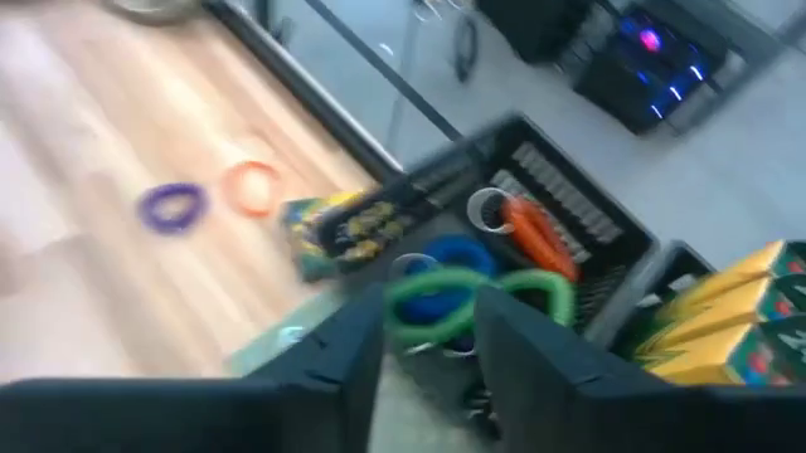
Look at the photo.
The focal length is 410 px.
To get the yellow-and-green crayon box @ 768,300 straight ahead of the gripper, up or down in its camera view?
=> Down.
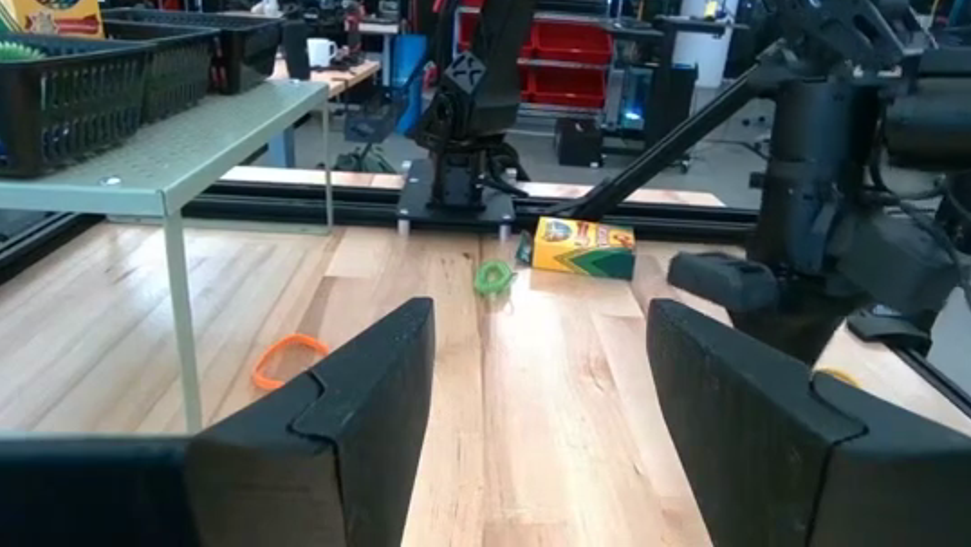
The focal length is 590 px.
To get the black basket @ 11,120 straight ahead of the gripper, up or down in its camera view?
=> Up.
